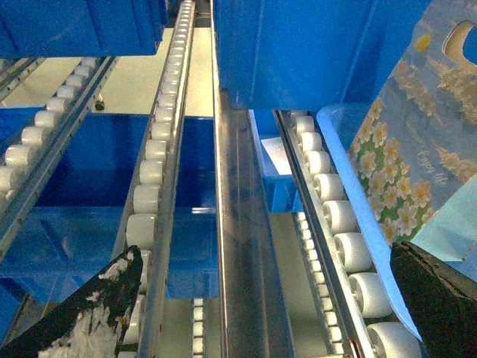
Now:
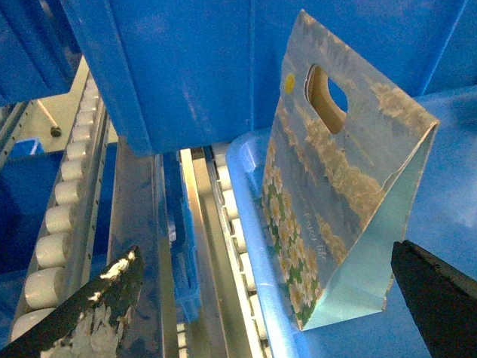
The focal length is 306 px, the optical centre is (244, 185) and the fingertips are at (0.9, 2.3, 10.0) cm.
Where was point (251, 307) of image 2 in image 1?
[337, 243]
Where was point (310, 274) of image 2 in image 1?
[417, 205]
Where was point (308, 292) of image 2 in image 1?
[409, 222]
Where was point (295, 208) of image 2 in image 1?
[404, 152]
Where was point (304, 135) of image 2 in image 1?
[437, 83]
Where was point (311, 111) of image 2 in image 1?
[450, 61]
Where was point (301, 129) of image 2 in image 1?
[434, 79]
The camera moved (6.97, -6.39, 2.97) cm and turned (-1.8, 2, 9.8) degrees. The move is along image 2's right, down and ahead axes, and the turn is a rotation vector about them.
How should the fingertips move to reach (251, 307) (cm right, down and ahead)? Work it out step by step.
Same point in image 1: (337, 243)
Lens distortion: small
Corrected for the turn = (337, 243) rotated by (1.8, -2, -9.8) degrees = (333, 217)
Disparity in y = 217 - 307 = -90 px
Pixels from centre = 217 - 185 = 32 px
Depth = (focal length * move down - pixels from centre * move ahead) / disparity = (306 * (-6.39) - 32 * 2.97) / (-90) = (-1955.34 - 95.04) / (-90) = -2050.38 / (-90) = 22.8 cm
Right of the camera = (x - centre x) * depth / focal length = (251 - 244) * 22.8 / 306 = 0.5 cm
Down from the camera = (y - centre y) * depth / focal length = (307 - 185) * 22.8 / 306 = 9.1 cm
From the fingertips = (right, down, depth) - fingertips = (0.5, 9.1, 22.8) - (0.9, 2.3, 10.0) = (-0.4, 6.8, 12.8) cm
Between the fingers? no
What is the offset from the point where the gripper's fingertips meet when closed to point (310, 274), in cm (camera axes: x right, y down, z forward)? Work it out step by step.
Same point in image 1: (417, 205)
Lens distortion: small
Corrected for the turn = (417, 205) rotated by (1.8, -2, -9.8) degrees = (403, 167)
Disparity in y = 167 - 274 = -107 px
Pixels from centre = 167 - 185 = -18 px
Depth = (focal length * move down - pixels from centre * move ahead) / disparity = (306 * (-6.39) - (-18) * 2.97) / (-107) = (-1955.34 - (-53.46)) / (-107) = -1901.88 / (-107) = 17.8 cm
Right of the camera = (x - centre x) * depth / focal length = (310 - 244) * 17.8 / 306 = 3.8 cm
Down from the camera = (y - centre y) * depth / focal length = (274 - 185) * 17.8 / 306 = 5.2 cm
From the fingertips = (right, down, depth) - fingertips = (3.8, 5.2, 17.8) - (0.9, 2.3, 10.0) = (2.9, 2.9, 7.8) cm
Between the fingers? no
